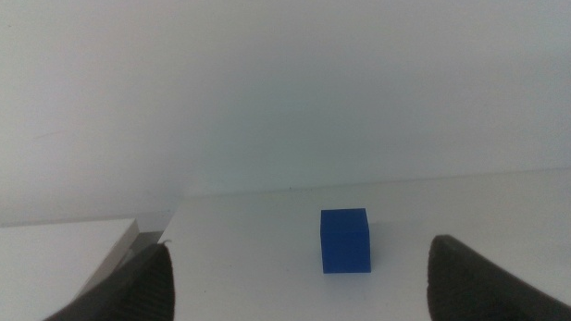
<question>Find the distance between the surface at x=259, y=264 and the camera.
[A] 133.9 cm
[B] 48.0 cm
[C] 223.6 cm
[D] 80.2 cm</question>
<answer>B</answer>
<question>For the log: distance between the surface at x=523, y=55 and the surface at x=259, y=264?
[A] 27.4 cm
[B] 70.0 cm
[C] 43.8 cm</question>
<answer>C</answer>
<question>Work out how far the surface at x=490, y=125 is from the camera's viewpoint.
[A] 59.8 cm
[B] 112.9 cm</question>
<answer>A</answer>
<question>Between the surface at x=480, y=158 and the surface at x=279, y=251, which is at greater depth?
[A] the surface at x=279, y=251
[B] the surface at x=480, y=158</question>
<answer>B</answer>
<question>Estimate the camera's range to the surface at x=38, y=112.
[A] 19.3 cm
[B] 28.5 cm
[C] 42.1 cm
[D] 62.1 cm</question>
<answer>D</answer>
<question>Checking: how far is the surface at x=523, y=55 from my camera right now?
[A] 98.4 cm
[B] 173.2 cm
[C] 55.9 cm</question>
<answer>C</answer>
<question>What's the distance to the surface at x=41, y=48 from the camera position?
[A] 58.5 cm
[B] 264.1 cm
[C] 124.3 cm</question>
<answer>A</answer>
